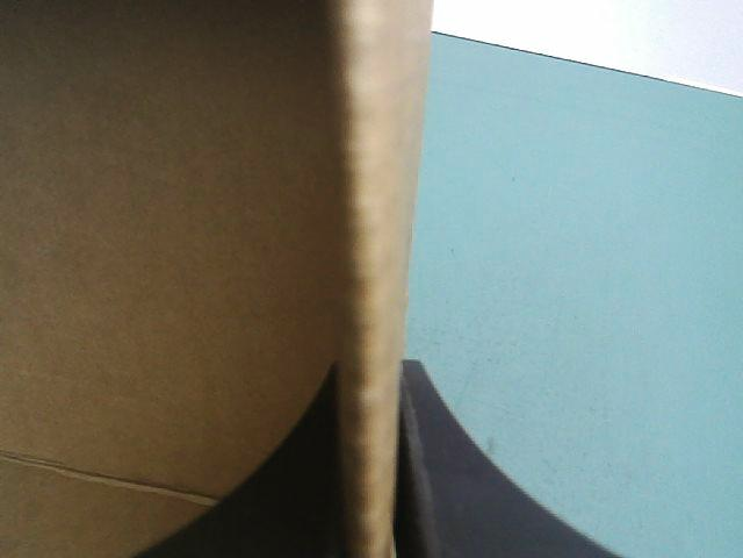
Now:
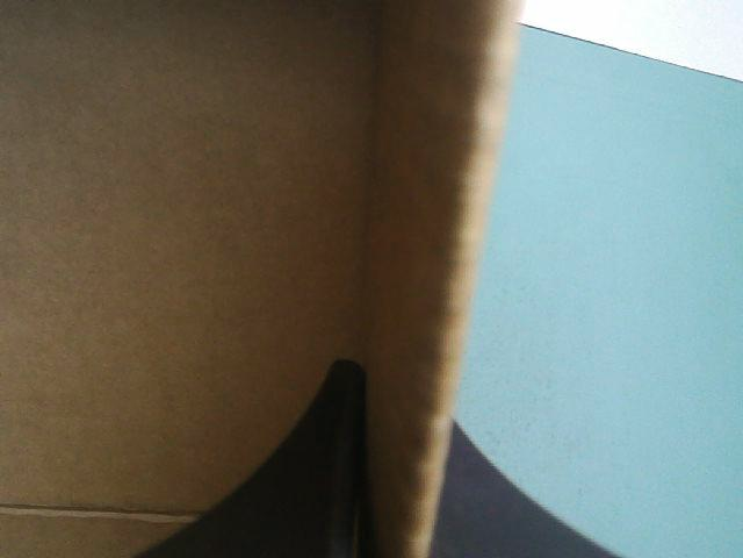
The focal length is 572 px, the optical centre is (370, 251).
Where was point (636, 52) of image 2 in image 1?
[693, 83]
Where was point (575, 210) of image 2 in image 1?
[634, 240]
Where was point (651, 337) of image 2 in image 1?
[718, 367]
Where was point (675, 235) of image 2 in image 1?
[740, 263]
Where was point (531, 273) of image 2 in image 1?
[590, 302]
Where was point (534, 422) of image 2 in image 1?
[597, 451]
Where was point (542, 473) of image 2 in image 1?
[607, 503]
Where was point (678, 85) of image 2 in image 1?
[738, 114]
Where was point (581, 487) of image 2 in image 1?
[647, 518]
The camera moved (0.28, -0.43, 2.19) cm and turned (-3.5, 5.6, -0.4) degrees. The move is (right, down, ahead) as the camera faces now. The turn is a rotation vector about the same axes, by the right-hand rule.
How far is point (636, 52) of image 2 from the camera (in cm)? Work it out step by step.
Match in image 1: (693, 83)
Lens distortion: small
With the camera's turn undone = (693, 83) rotated by (3.5, -5.6, 0.4) degrees = (629, 56)
Disparity in x = 629 - 636 = -7 px, too small to triangulate
Depth ≈ 54.1 cm
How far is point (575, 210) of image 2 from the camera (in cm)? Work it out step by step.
Match in image 1: (634, 240)
Lens distortion: small
With the camera's turn undone = (634, 240) rotated by (3.5, -5.6, 0.4) degrees = (570, 208)
Disparity in x = 570 - 575 = -5 px, too small to triangulate
Depth ≈ 47.0 cm
